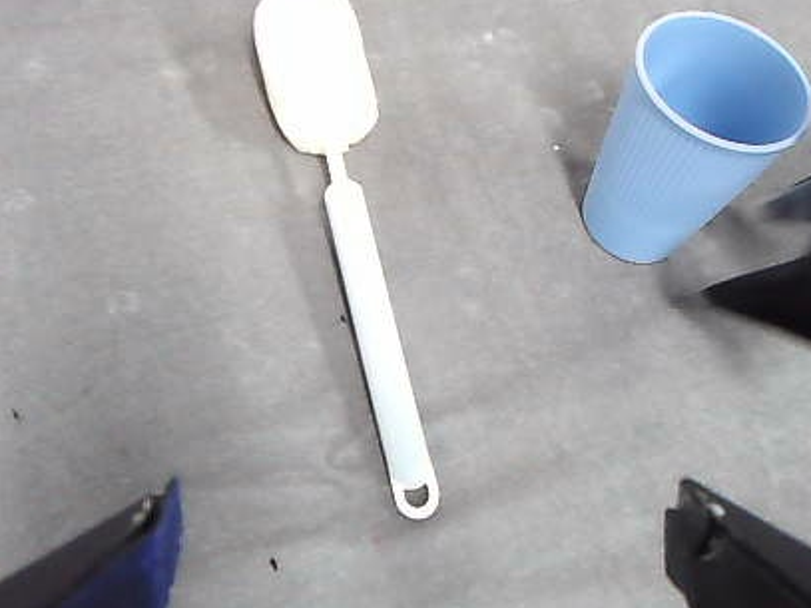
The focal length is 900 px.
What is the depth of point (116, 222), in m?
0.432
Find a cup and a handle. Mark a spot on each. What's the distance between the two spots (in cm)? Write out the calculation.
Cup: at (716, 98), depth ≈ 43.3 cm
Handle: at (393, 397), depth ≈ 39.9 cm
Difference across the image ≈ 20.7 cm
Depth difference = 43.3 - 39.9 = 3.4 cm
Distance = √(difference across the image² + depth difference²) = √(20.7² + 3.4²) = 21.0 cm
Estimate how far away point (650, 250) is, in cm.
46.4
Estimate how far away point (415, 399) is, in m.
0.410
